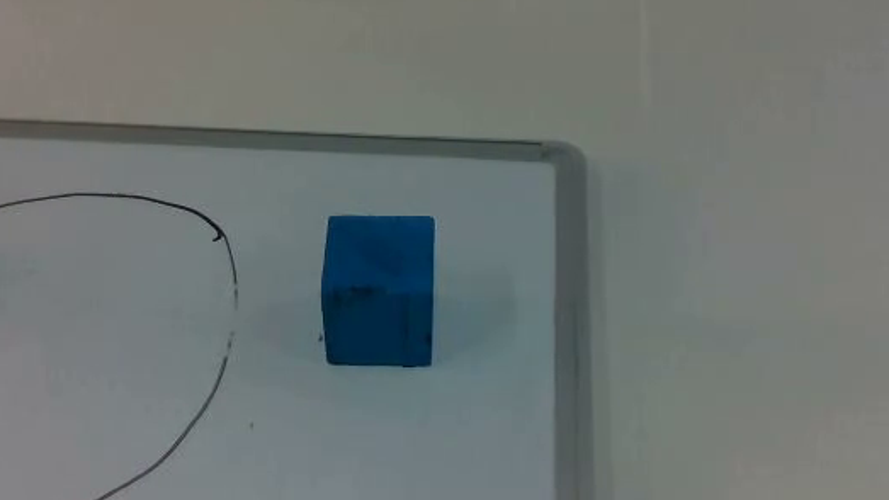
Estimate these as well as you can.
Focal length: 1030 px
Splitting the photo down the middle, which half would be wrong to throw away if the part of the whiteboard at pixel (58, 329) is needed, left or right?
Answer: Left
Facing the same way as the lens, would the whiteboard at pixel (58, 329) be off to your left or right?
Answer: Left
